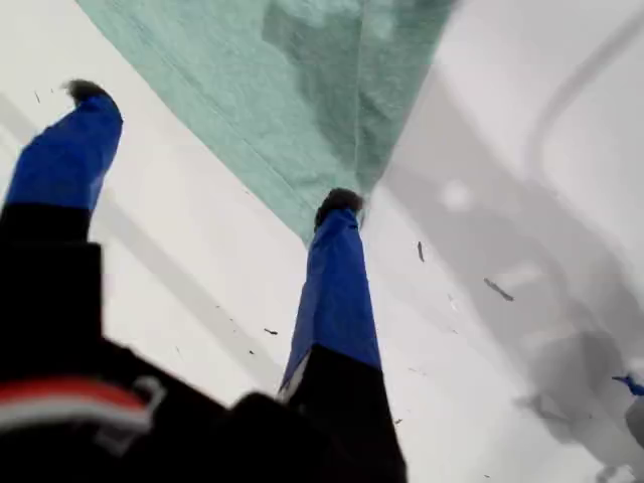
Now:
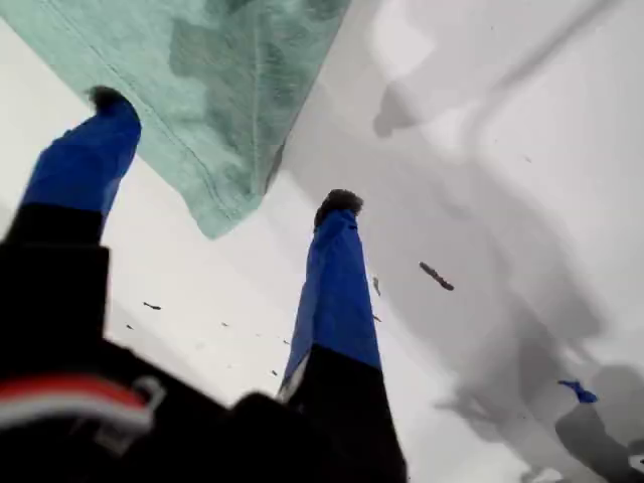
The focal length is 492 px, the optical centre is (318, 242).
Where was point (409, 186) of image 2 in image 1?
[475, 218]
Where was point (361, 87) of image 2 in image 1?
[438, 146]
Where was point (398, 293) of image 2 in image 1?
[471, 310]
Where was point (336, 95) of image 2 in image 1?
[420, 152]
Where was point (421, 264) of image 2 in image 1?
[485, 279]
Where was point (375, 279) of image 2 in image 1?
[449, 295]
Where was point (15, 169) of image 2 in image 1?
[174, 224]
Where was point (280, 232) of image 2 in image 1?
[374, 261]
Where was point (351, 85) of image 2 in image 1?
[431, 145]
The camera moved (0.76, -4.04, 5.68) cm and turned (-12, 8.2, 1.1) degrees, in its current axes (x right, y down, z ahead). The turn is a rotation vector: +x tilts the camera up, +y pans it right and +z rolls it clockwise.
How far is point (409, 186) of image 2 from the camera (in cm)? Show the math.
Same point in image 1: (475, 218)
Lens distortion: small
Without the rotation = (475, 218) rotated by (12, -8.2, -1.1) degrees = (402, 112)
Shift in y = 112 - 186 = -74 px
Pixels from centre = 112 - 242 = -130 px
Depth = (focal length * move down - pixels from centre * move ahead) / shift = (492 * (-4.04) - (-130) * 5.68) / (-74) = (-1987.68 - (-738.4)) / (-74) = -1249.28 / (-74) = 16.9 cm
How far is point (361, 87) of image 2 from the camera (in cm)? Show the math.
Same point in image 1: (438, 146)
Lens distortion: small
Without the rotation = (438, 146) rotated by (12, -8.2, -1.1) degrees = (368, 35)
Shift in y = 35 - 87 = -52 px
Pixels from centre = 35 - 242 = -207 px
Depth = (focal length * move down - pixels from centre * move ahead) / shift = (492 * (-4.04) - (-207) * 5.68) / (-52) = (-1987.68 - (-1175.76)) / (-52) = -811.92 / (-52) = 15.6 cm
